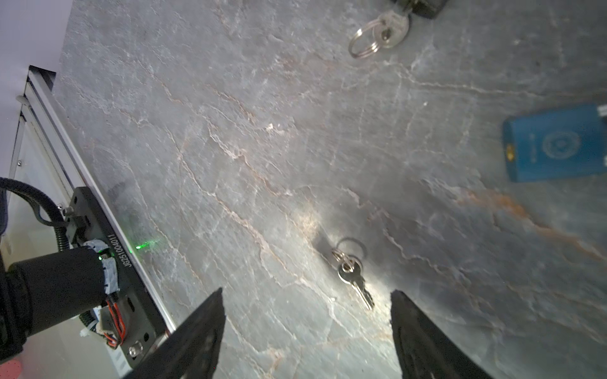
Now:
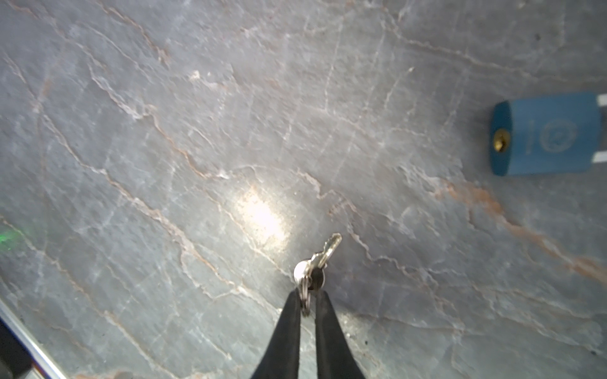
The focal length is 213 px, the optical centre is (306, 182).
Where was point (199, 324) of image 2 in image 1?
[273, 307]
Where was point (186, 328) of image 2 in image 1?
[263, 310]
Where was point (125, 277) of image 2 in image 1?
[224, 268]
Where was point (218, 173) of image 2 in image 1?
[285, 192]
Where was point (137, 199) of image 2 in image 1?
[233, 212]
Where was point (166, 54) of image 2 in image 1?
[252, 115]
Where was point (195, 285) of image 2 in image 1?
[270, 276]
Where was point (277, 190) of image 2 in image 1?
[326, 202]
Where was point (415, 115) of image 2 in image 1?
[432, 138]
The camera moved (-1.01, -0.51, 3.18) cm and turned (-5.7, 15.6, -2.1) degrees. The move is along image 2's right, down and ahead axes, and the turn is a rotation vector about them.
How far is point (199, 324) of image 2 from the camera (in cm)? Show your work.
Match in image 1: (273, 307)
Lens distortion: small, but non-square pixels can throw off triangulation
Estimated depth ≈ 11.6 cm
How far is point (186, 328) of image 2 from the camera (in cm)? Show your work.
Match in image 1: (263, 310)
Lens distortion: small, but non-square pixels can throw off triangulation
Estimated depth ≈ 11.7 cm
